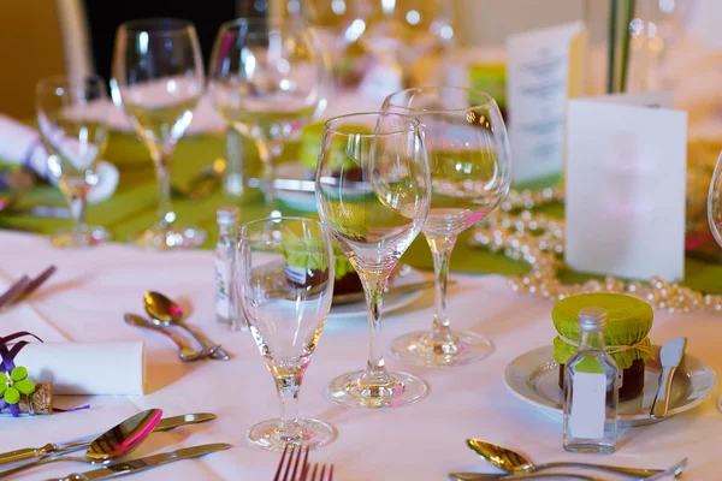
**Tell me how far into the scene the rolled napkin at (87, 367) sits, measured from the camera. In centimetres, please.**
About 111.9 centimetres from the camera.

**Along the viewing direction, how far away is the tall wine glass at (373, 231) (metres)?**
Looks like 1.058 metres.

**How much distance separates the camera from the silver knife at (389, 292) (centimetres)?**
Its depth is about 129.1 centimetres.

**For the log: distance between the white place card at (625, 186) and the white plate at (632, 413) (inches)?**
About 14.6 inches.

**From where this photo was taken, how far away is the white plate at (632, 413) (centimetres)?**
It's roughly 103.9 centimetres from the lens.

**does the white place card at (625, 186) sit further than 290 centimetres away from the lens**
No

